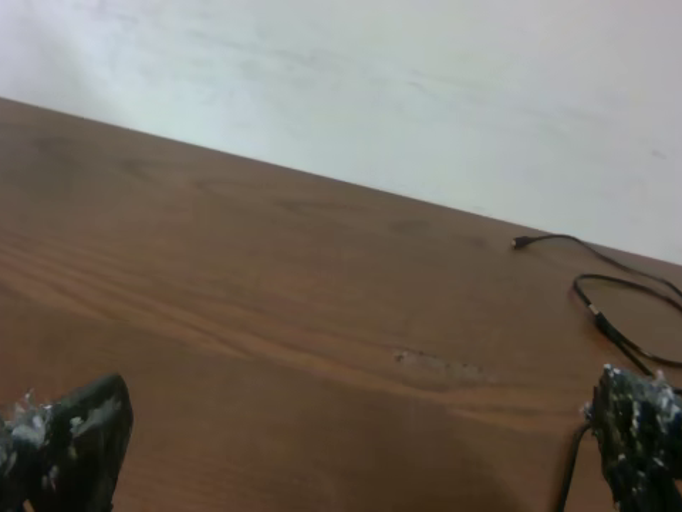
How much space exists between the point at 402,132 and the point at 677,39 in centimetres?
30.9

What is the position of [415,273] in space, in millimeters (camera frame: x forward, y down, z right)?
(461, 18, 75)

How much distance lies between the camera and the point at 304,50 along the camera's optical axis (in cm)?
55.4

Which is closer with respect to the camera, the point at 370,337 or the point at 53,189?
the point at 370,337

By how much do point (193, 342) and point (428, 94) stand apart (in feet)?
1.307

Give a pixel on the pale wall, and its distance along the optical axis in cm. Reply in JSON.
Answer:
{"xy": [471, 101], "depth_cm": 54.8}

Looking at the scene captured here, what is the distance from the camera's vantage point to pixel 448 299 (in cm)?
43.5

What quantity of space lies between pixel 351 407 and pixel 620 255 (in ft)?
1.529

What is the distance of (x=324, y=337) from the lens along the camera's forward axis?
1.185ft

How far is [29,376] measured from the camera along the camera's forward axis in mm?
287

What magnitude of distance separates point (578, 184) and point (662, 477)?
573 mm

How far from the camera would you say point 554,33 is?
0.498 metres

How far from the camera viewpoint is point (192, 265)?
16.17 inches

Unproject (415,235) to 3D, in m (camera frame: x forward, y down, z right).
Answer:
(0.533, -0.024, 0.087)

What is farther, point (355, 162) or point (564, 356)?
point (355, 162)

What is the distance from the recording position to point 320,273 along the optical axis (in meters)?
0.432

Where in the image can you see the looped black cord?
[613,334]

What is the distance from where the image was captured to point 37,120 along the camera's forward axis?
61.6 centimetres

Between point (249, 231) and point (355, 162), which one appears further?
point (355, 162)
